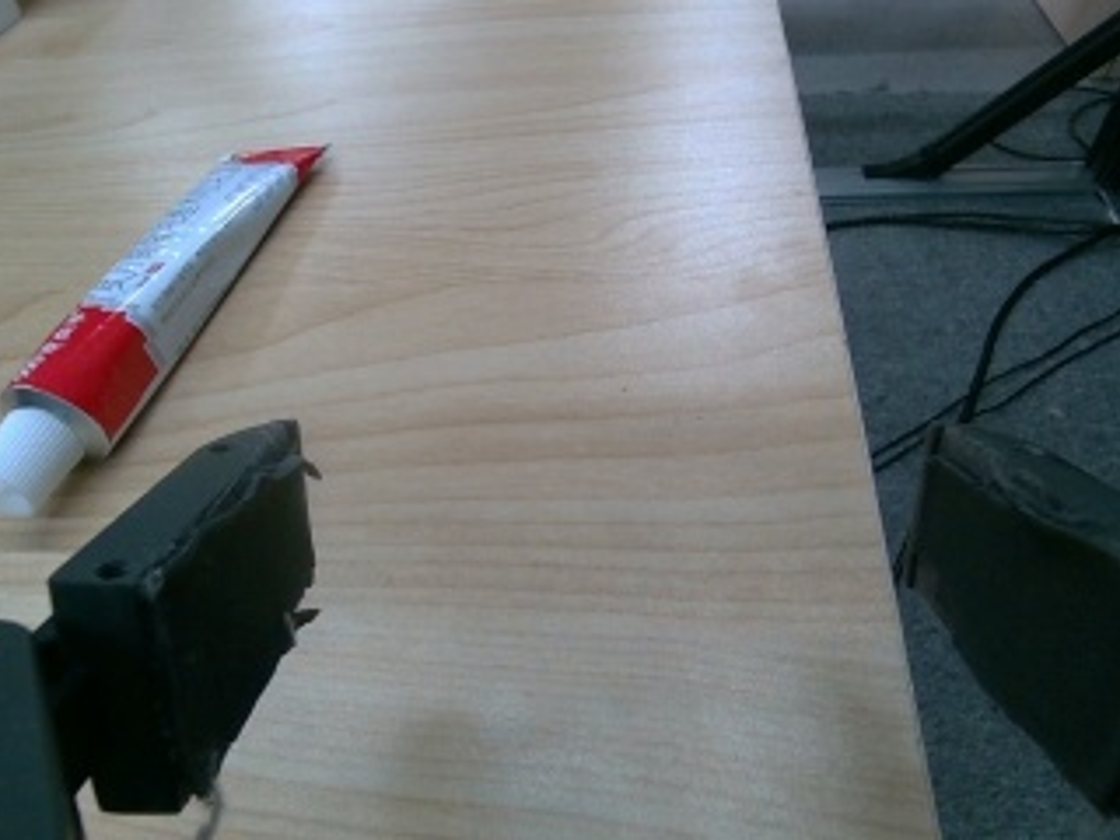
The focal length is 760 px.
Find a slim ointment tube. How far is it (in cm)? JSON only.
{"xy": [89, 379], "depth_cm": 15.0}
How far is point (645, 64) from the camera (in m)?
0.247
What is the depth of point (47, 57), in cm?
30.6
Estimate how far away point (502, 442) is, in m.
0.150
